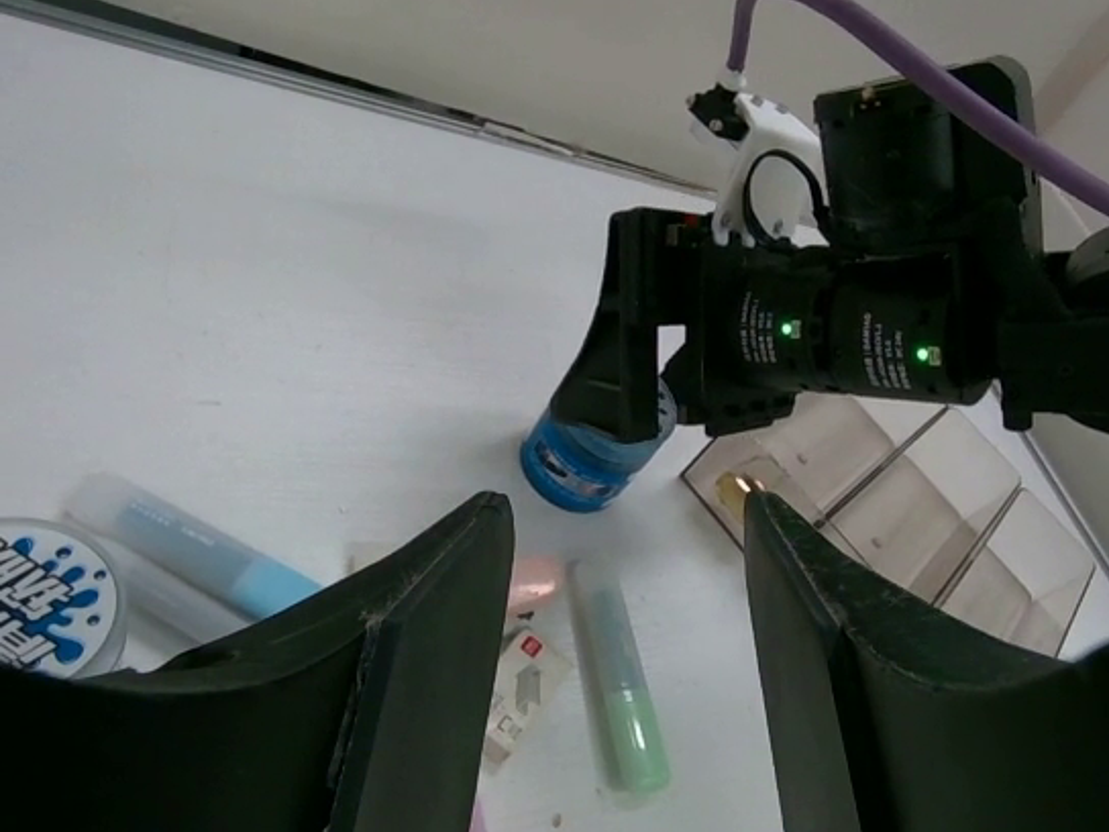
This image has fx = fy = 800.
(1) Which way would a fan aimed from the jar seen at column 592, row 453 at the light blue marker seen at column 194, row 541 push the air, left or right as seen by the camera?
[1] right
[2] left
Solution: 2
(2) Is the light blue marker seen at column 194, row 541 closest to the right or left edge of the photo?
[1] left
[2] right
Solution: 1
